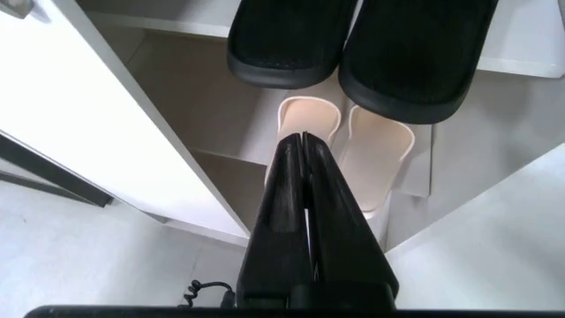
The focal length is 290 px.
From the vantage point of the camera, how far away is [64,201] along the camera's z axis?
82.2 cm

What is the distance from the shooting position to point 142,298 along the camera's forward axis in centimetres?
68.2

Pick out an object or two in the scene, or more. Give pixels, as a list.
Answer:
- cream slippers (379, 145)
- black slippers (401, 53)
